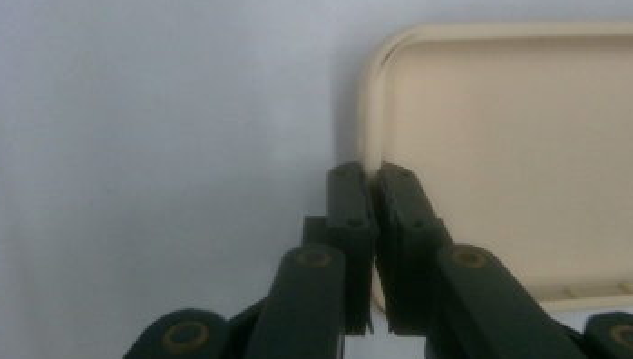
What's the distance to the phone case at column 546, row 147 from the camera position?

The camera is 11.9 cm from the phone case at column 546, row 147.

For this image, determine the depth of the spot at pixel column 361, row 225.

I'd estimate 7.6 cm.

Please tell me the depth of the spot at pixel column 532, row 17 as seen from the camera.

Somewhere near 11.3 cm.

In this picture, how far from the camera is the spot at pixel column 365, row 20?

About 11.1 cm from the camera.

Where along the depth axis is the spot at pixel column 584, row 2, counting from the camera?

Depth: 11.2 cm.

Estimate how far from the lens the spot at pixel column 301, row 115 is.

It's about 11.5 cm away.

